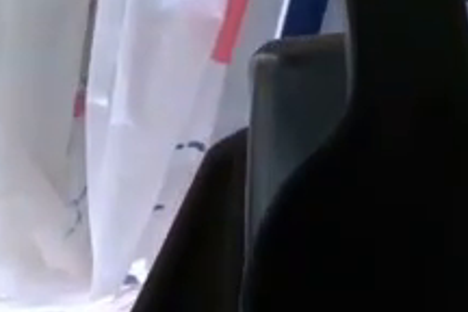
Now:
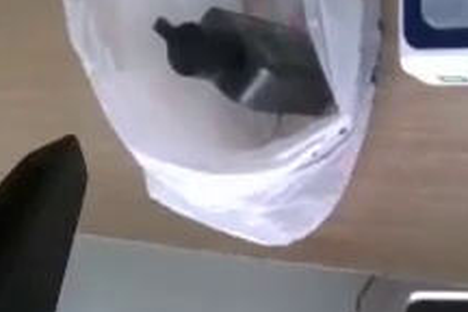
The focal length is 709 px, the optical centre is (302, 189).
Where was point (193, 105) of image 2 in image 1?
out of view
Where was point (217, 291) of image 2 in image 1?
hidden
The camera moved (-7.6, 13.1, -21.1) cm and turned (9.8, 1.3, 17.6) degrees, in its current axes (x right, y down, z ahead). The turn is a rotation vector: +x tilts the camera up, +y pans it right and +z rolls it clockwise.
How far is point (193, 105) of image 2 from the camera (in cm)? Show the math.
Match in image 1: out of view, so can't triangulate
Depth ≈ 54.0 cm
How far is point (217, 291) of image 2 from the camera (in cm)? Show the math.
Match in image 1: hidden, so can't triangulate
Depth ≈ 147.6 cm
